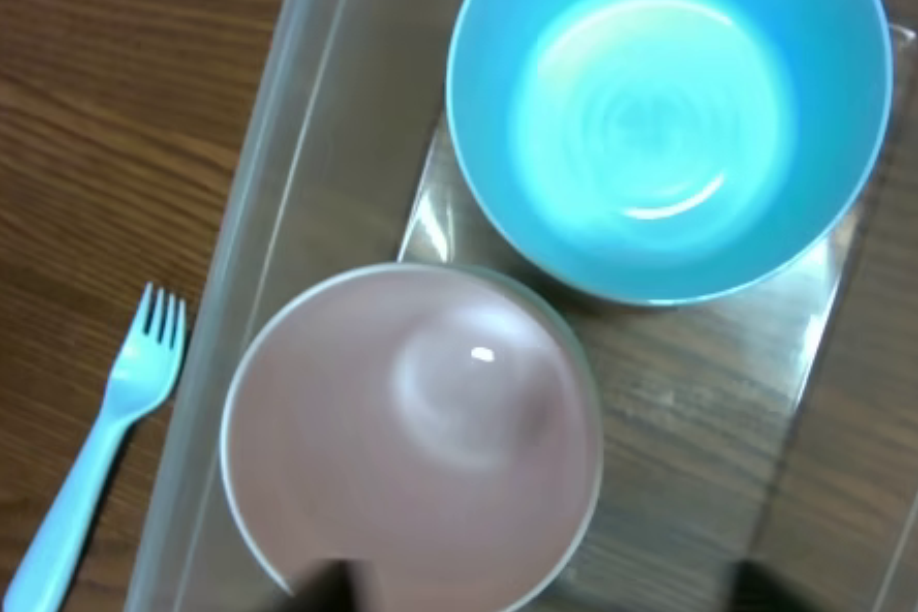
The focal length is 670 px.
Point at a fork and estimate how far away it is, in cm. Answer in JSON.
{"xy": [149, 358], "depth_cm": 26.4}
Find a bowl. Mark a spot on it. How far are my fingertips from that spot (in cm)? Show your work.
Where the fingertips would meet: at (530, 599), depth: about 9.5 cm
Bowl: at (668, 108), depth: about 22.3 cm
Ahead = object depth - fingertip depth = 22.3 - 9.5 = 12.8 cm
Right of the fingertips: about 4.6 cm
Down from the fingertips: about -11.6 cm
Straight-line distance = sqrt(ahead^2 + right^2 + down^2) = sqrt(12.8^2 + 4.6^2 + (-11.6)^2) = 17.9 cm
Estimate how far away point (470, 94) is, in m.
0.20
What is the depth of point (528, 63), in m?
0.22
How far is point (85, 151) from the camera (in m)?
0.27
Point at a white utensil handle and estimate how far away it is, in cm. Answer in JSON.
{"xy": [34, 596], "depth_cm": 27.5}
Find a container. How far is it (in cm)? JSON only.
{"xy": [811, 398], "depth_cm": 24.7}
